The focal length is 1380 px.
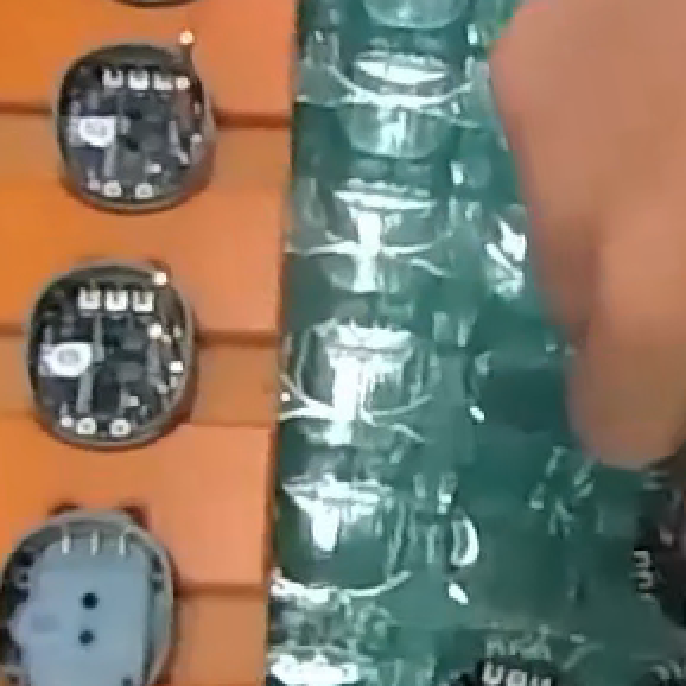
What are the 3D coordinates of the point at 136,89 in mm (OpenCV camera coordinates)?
(-35, -43, 234)

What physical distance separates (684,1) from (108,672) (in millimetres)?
122

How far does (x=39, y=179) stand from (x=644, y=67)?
0.345ft

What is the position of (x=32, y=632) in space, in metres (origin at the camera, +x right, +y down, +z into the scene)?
(-0.045, 0.042, 0.202)

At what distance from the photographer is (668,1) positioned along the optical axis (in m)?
0.173

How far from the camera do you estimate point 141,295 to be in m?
0.220

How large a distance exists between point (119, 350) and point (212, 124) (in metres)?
0.046

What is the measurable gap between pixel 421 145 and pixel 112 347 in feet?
0.294

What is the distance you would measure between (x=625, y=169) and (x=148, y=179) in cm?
8.6

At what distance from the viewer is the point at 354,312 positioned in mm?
268

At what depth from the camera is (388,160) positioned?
278 mm

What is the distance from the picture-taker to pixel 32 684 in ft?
0.654

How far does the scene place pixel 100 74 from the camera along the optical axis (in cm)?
23.3

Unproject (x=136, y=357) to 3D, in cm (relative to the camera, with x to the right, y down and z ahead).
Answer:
(-3.2, 0.2, 21.6)

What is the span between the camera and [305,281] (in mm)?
268

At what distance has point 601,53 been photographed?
7.05 inches

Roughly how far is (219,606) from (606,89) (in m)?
0.094

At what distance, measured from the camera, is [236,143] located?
24.0 cm
